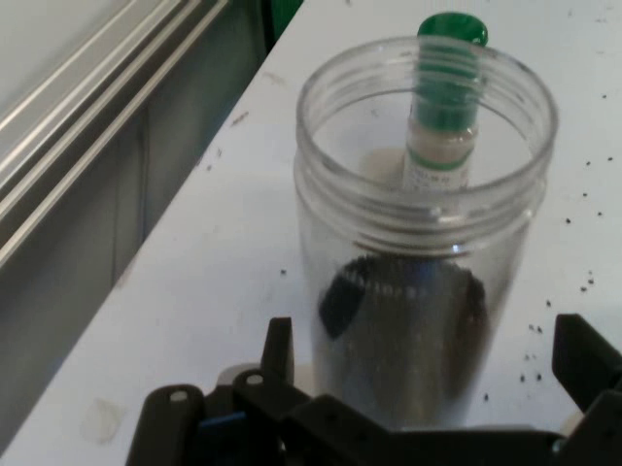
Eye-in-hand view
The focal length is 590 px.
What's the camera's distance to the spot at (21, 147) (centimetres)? 44.2
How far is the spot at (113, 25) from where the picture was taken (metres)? 0.552
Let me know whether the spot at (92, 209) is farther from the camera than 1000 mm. no
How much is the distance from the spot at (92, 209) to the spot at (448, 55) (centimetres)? 46.6
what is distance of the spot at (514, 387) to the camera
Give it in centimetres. 28.5
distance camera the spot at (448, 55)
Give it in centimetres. 30.1
